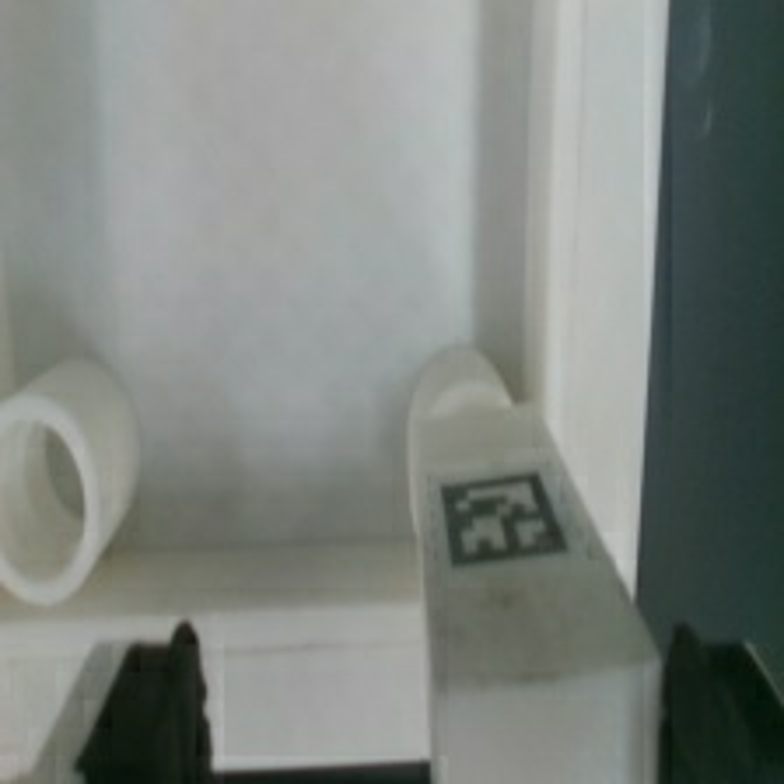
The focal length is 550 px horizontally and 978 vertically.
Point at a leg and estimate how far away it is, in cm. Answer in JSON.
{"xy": [512, 533], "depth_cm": 9.9}
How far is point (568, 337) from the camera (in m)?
0.14
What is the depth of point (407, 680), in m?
0.15
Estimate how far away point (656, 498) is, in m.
0.18
